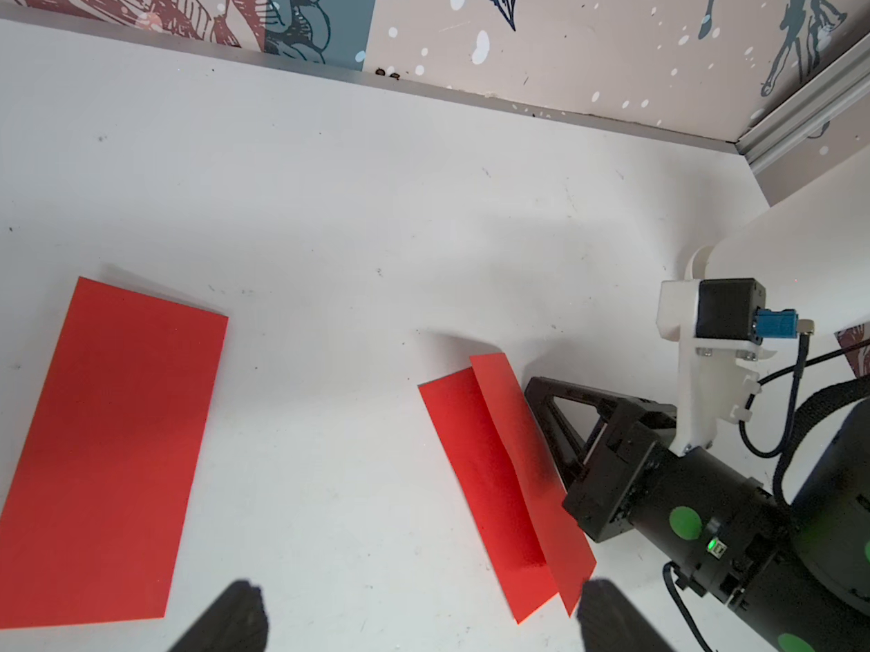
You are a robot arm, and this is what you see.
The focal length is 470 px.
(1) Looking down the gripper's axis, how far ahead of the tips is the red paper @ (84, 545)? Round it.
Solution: Roughly 8 cm
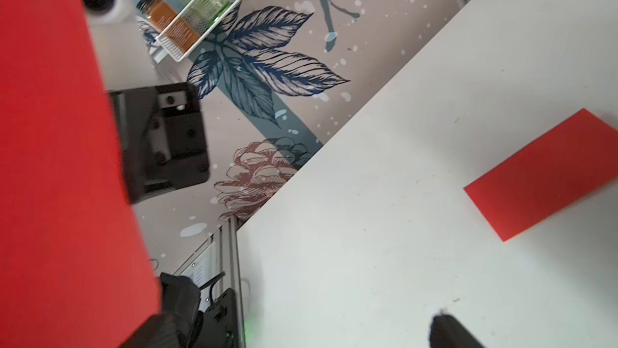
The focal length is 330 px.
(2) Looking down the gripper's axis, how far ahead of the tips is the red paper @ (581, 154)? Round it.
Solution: Roughly 23 cm
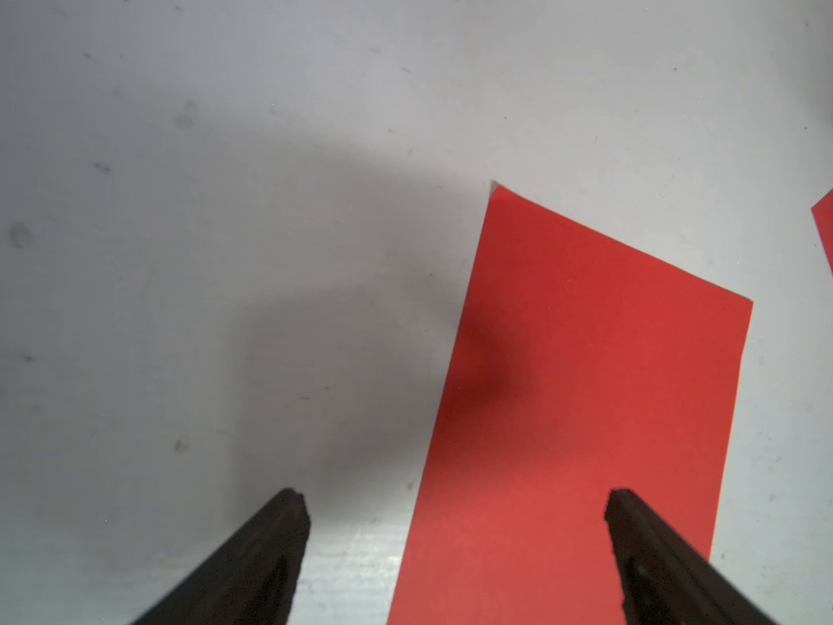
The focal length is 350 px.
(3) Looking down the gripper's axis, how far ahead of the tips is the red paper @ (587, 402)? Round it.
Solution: Roughly 5 cm
